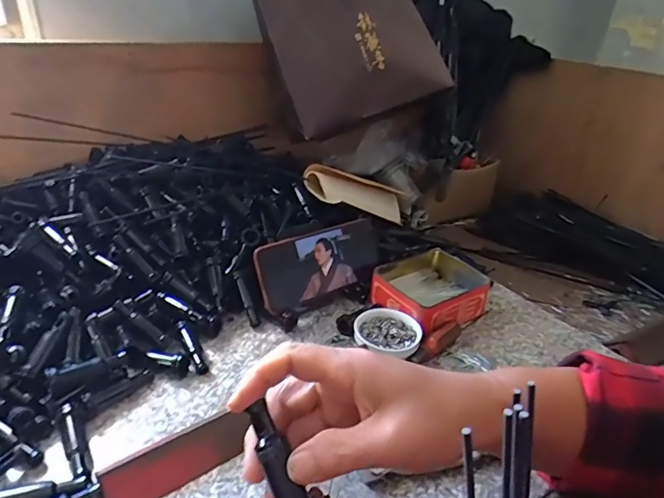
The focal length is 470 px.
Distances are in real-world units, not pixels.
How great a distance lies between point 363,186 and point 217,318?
32.7 centimetres

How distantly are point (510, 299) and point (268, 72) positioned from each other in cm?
47.9

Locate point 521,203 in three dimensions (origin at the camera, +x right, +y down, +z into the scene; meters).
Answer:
(0.336, -0.082, 0.835)

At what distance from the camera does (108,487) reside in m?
0.353

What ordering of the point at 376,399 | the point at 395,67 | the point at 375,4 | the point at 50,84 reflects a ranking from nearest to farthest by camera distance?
the point at 376,399 → the point at 50,84 → the point at 375,4 → the point at 395,67

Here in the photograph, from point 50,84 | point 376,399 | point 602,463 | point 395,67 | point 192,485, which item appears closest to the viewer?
point 376,399

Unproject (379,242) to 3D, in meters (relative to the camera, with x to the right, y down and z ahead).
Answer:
(0.066, -0.010, 0.655)

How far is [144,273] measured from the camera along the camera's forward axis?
0.543 meters

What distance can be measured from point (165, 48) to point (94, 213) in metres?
0.255

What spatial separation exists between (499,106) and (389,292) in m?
0.660

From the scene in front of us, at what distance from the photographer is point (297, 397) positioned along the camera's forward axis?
272mm

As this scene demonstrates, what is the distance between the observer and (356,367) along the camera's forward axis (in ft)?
0.823

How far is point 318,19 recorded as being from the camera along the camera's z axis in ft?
2.188

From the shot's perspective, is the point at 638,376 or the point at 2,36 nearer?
the point at 638,376

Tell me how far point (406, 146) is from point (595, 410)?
63.5cm

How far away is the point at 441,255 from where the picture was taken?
649mm

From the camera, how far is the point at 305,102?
67.4cm

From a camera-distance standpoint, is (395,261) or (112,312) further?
(395,261)

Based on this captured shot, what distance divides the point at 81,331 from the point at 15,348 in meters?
0.055

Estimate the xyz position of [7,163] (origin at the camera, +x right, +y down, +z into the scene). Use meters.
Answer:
(-0.402, -0.107, 0.592)

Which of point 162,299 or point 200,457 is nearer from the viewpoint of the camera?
point 200,457

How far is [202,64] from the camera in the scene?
0.681 meters

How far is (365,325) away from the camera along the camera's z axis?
21.35 inches
